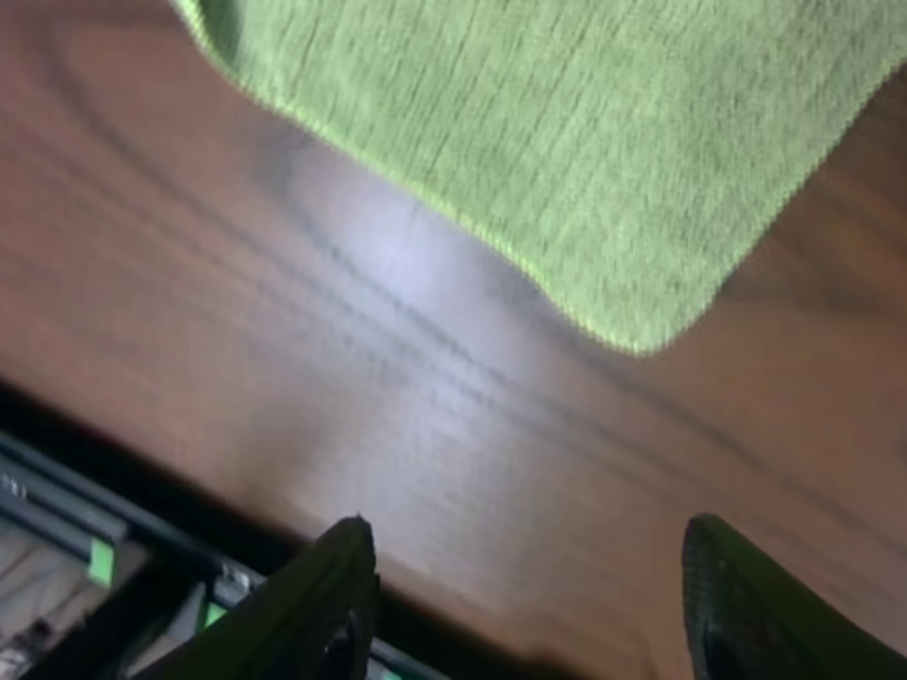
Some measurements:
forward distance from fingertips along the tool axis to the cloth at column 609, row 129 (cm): 11
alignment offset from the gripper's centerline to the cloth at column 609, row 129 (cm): right 2 / up 5
